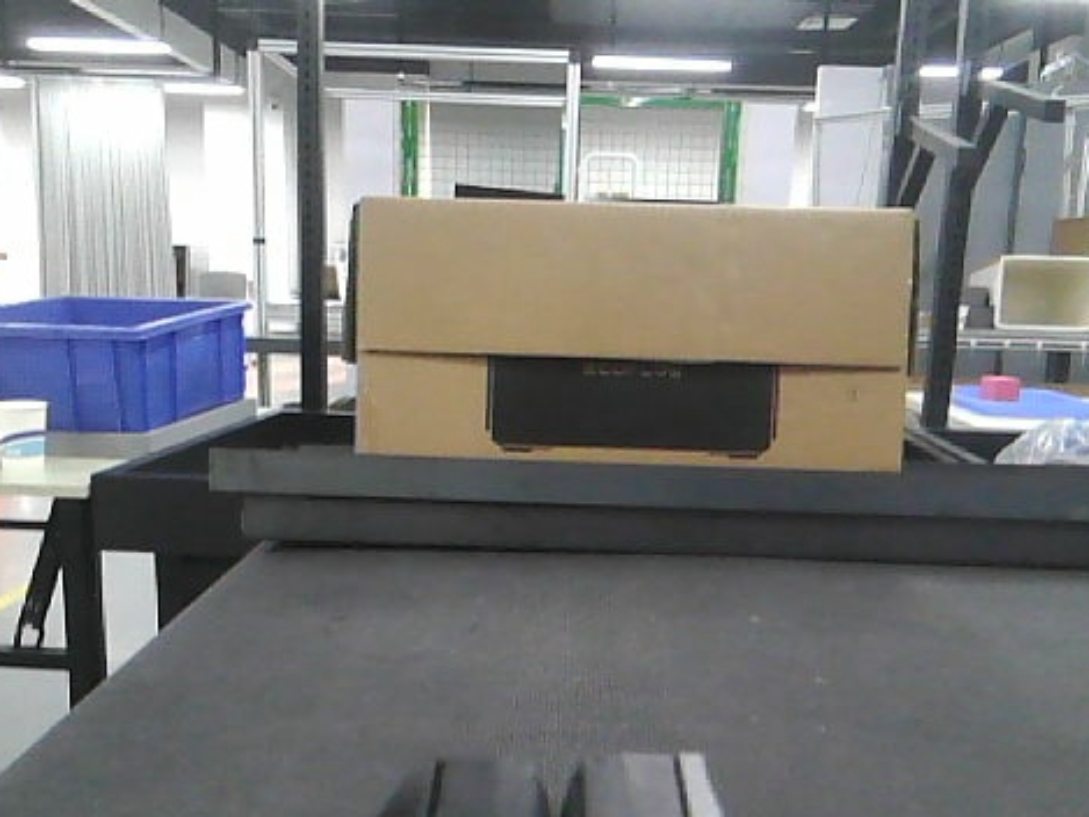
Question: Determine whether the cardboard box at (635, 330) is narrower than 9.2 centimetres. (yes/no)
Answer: no

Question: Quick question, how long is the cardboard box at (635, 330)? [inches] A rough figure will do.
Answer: Around 18 inches long.

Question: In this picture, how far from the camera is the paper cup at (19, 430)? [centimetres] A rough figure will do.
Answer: I'd estimate 143 centimetres.

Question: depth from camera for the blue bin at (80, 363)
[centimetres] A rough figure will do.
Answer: It's about 149 centimetres away.

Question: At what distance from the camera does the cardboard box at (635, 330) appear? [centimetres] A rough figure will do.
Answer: I'd say 94 centimetres.

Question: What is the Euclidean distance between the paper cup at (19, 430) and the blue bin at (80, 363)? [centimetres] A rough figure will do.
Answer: roughly 12 centimetres

